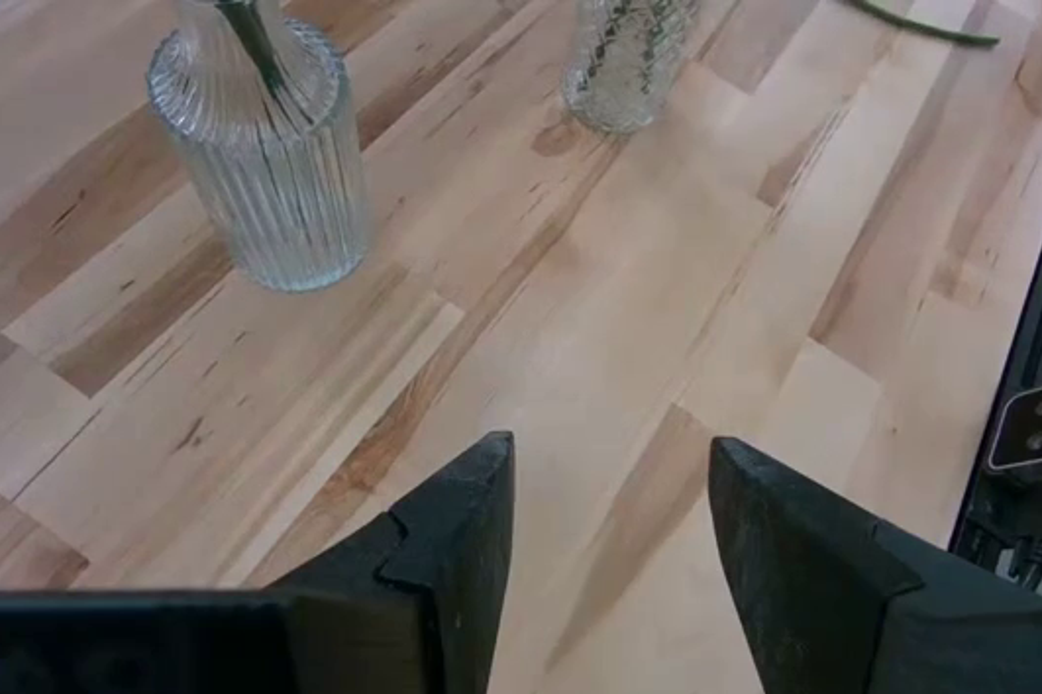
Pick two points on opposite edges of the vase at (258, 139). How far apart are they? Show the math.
True size ~ 5.8 cm
Opposite edges: (190, 175), (350, 92)
Size in the image = sqrt((350 - 190)**2 + (175 - 92)**2) = 180 px
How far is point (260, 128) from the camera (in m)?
0.19
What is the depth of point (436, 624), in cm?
6.3
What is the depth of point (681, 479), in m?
0.26
